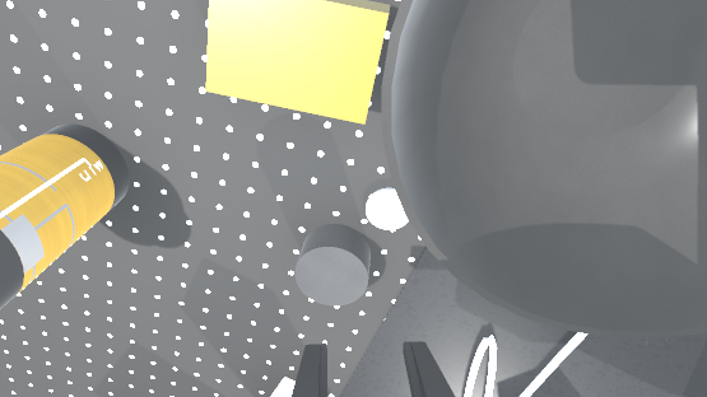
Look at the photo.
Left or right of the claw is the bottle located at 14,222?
Left
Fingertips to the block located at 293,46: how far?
Approximately 113 millimeters
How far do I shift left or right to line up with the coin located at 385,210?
Right: 20 millimeters
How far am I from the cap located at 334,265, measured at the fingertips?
Approximately 99 millimeters
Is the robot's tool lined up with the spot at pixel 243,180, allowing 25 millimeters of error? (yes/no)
No
